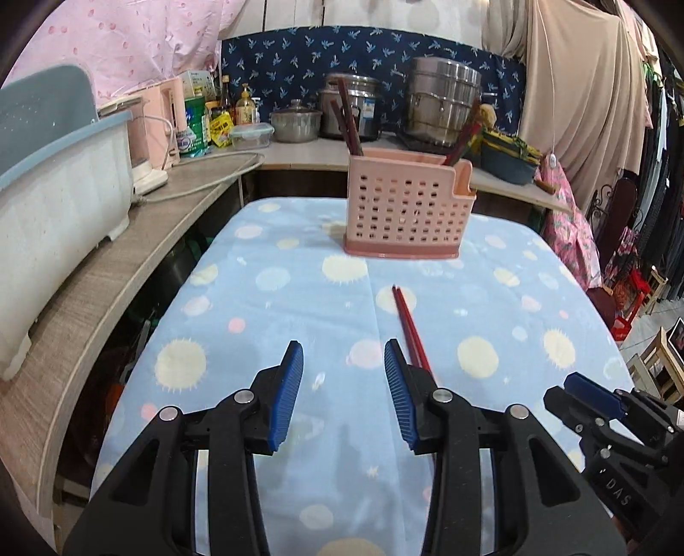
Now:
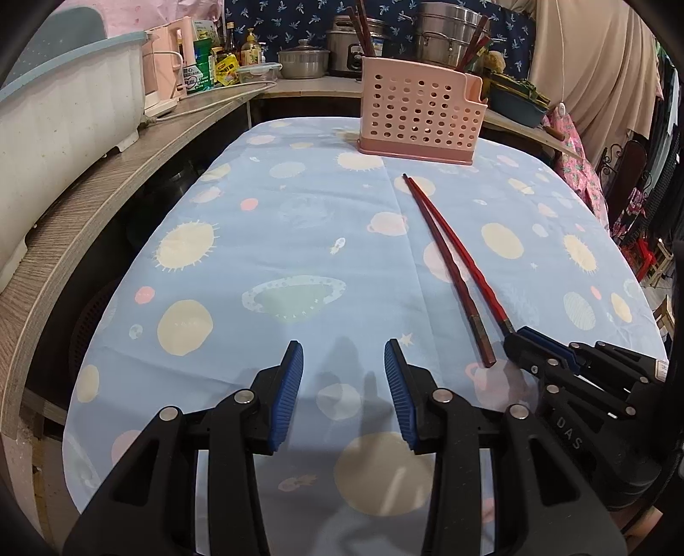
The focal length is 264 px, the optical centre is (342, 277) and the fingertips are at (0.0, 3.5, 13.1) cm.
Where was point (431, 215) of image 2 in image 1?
[411, 336]
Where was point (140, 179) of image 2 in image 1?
[132, 292]
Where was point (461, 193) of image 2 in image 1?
[443, 303]
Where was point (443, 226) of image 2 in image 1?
[419, 351]
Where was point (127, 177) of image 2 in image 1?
[120, 290]
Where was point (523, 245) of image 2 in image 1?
[498, 357]
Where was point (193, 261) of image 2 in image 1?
[189, 385]
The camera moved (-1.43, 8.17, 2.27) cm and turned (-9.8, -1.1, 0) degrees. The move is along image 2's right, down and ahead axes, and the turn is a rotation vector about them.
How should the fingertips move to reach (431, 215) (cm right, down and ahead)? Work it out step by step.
In image 1: (411, 336)
Lens distortion: too large to triangulate
Depth by eye ≈ 25.4 cm
Right of the camera ≈ 9.1 cm
Down from the camera ≈ -6.3 cm
From the fingertips = (right, down, depth) - fingertips = (9.1, -6.3, 25.4) - (0.0, 3.5, 13.1) = (9.1, -9.8, 12.3) cm
Would closing now pinch that exact spot? no
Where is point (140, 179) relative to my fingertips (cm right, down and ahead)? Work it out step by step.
In image 1: (132, 292)
Lens distortion: too large to triangulate
Depth by eye ≈ 20.2 cm
Right of the camera ≈ -21.4 cm
Down from the camera ≈ -10.3 cm
From the fingertips = (right, down, depth) - fingertips = (-21.4, -10.3, 20.2) - (0.0, 3.5, 13.1) = (-21.4, -13.8, 7.1) cm
Would closing now pinch that exact spot? no
